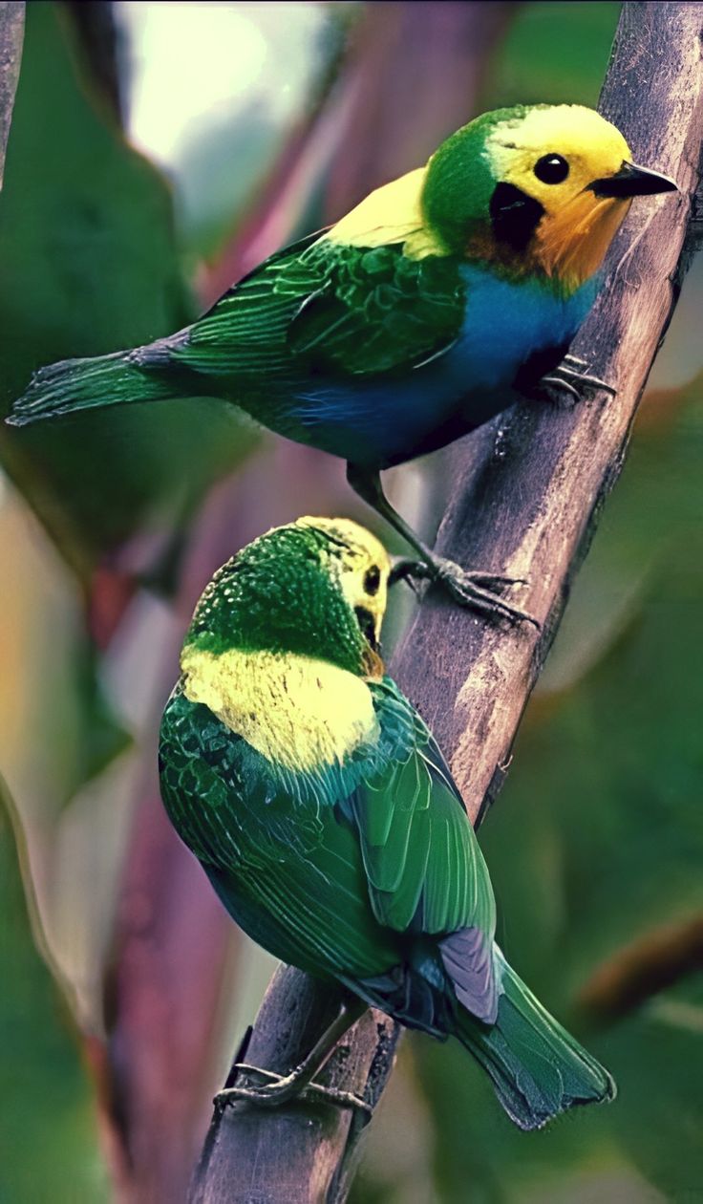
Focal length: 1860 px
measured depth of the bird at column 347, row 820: 32.9 cm
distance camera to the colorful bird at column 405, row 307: 35.5 cm
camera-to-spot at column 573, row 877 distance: 36.5 cm
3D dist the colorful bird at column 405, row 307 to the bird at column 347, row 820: 9.9 cm
